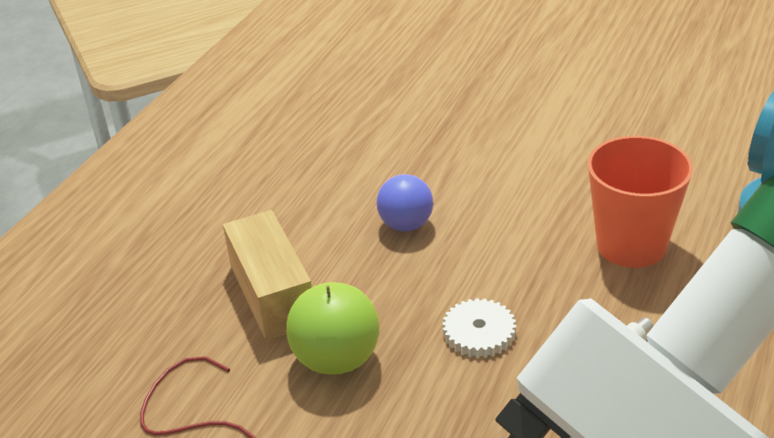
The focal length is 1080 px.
how far between the ball at (404, 203) and the block at (266, 269)
Answer in inches. Just the number.
5.5
Now find how far the gear at (483, 338) is from the cup at (631, 215). Answer in inches. Just the number.
6.0
Distance of the cup at (631, 215) from the lens in inches? Just the number.
33.7
Please compute the straight-line distance between the surface at (246, 270) and the surface at (559, 390). Answer in inches. Just the number.
13.9
camera to the surface at (716, 241) distance pls
Answer in inches. Just the number.
36.2
In this image, is the ball at (404, 203) over 50 inches away from the camera? Reply YES or NO.
NO
